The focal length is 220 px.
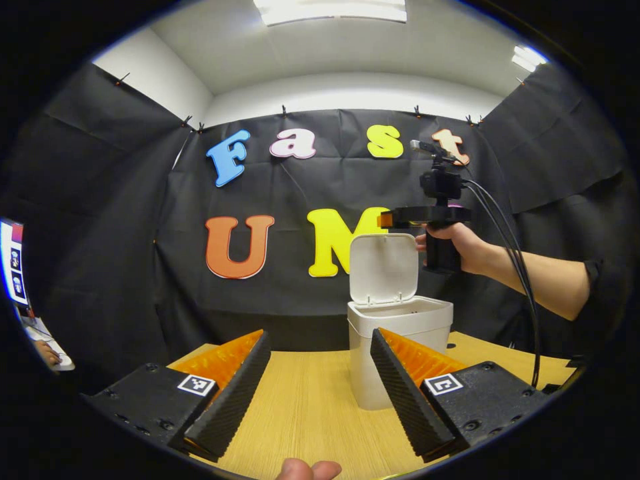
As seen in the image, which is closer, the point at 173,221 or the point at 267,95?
the point at 173,221

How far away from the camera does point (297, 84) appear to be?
1329mm

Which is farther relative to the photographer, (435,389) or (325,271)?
(325,271)

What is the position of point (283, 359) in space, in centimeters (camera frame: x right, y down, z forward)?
(-12.5, 45.3, 60.8)

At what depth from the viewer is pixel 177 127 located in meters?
0.837

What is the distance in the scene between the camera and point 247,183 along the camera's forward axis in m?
0.849

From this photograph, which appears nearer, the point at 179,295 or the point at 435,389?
the point at 435,389

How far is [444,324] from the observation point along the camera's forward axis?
0.304 meters

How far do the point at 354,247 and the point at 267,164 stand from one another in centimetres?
63.3

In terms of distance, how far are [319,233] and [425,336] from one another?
562mm

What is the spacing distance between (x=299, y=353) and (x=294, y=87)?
78.53 inches

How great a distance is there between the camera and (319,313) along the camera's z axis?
713mm

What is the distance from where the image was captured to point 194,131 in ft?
3.091

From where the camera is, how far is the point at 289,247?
774 mm

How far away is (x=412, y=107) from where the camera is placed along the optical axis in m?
0.952

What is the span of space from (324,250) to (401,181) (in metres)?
0.475

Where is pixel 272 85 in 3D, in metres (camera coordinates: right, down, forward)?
(-0.422, -1.521, 1.350)

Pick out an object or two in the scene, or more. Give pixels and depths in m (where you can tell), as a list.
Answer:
- wooden table (307, 407)
- lit screen (13, 260)
- white desktop bin (367, 363): 0.310 m
